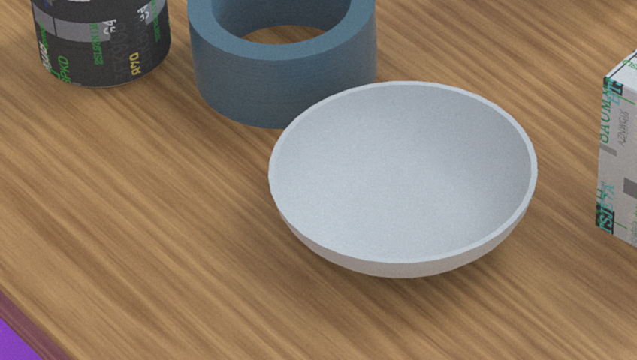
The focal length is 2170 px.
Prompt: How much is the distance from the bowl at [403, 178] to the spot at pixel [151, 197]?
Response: 0.13 m

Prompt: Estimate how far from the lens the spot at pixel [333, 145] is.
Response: 1.12 m

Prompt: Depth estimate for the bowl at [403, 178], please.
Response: 1.12 m

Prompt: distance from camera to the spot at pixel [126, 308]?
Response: 1.07 m

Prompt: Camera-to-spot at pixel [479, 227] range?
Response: 1.09 m

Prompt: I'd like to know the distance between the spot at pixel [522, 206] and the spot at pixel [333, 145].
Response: 0.12 m

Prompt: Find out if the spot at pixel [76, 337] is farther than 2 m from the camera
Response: No

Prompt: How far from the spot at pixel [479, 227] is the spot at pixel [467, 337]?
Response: 0.07 m

